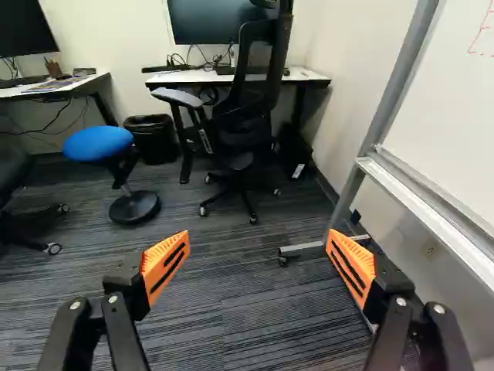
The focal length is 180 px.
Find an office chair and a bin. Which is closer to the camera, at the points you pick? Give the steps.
Office chair: at (247, 116), depth ≈ 90.7 cm
Bin: at (152, 139), depth ≈ 164.1 cm
Depths: 90.7 < 164.1
Closer: office chair
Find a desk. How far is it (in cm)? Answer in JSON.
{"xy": [225, 77], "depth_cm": 124.2}
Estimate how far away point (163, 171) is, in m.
1.74
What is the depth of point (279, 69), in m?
0.81
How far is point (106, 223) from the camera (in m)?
1.26
